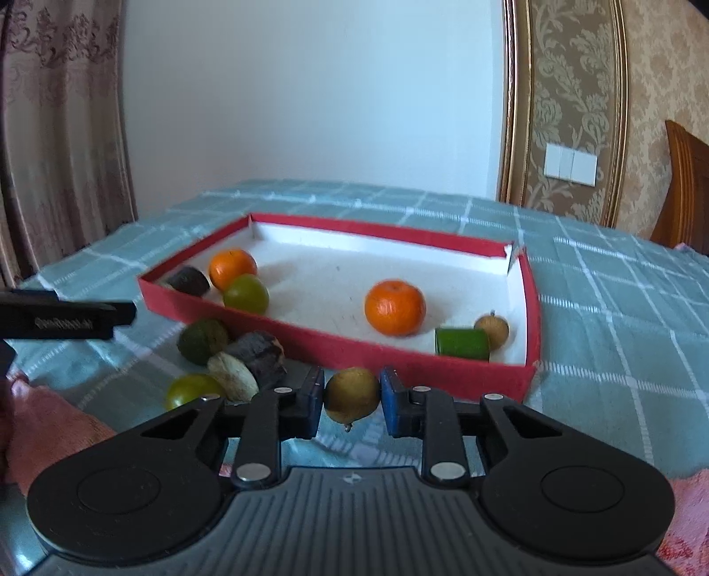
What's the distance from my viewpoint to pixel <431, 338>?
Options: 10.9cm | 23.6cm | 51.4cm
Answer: 23.6cm
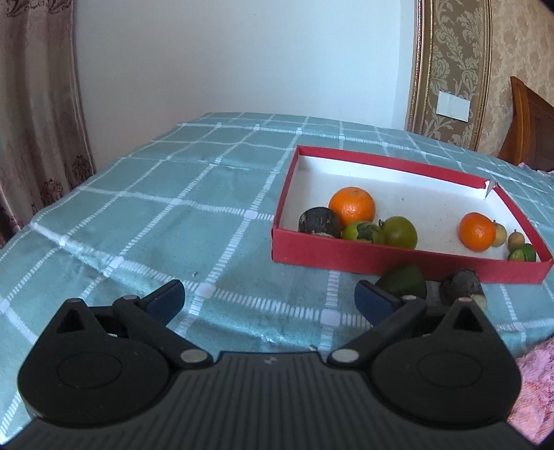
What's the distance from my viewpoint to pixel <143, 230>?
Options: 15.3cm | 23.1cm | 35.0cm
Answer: 23.1cm
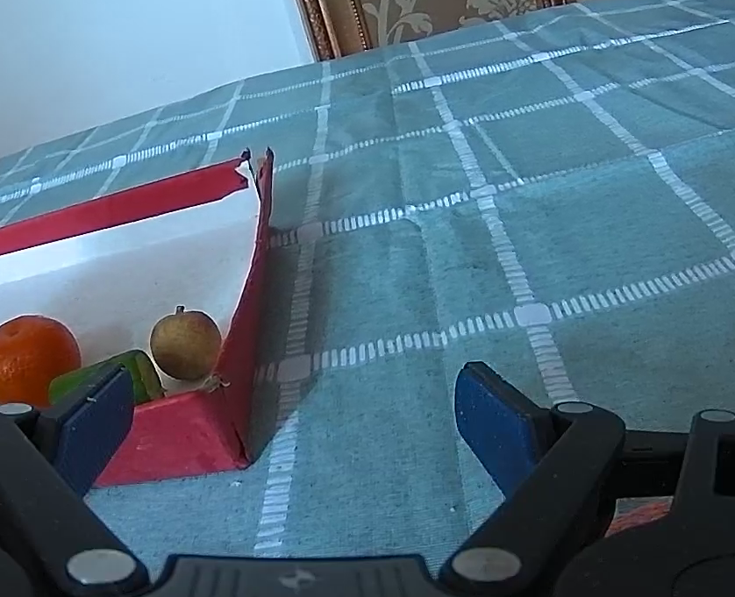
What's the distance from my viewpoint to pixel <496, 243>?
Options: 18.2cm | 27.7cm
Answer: 27.7cm
